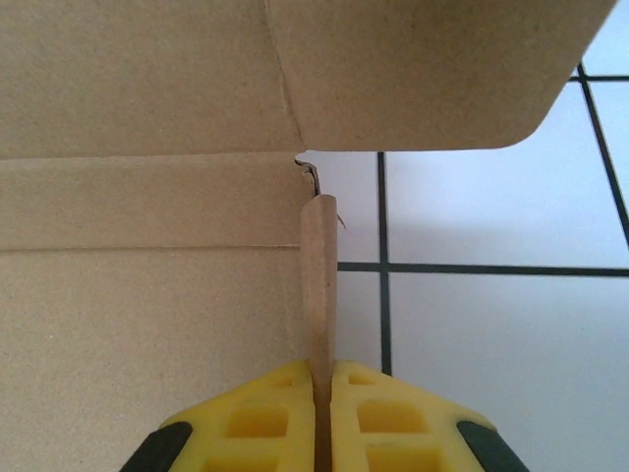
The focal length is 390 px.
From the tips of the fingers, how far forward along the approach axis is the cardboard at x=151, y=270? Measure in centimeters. 6.6 centimeters
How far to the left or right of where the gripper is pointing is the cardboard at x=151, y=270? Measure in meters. 0.068 meters to the left
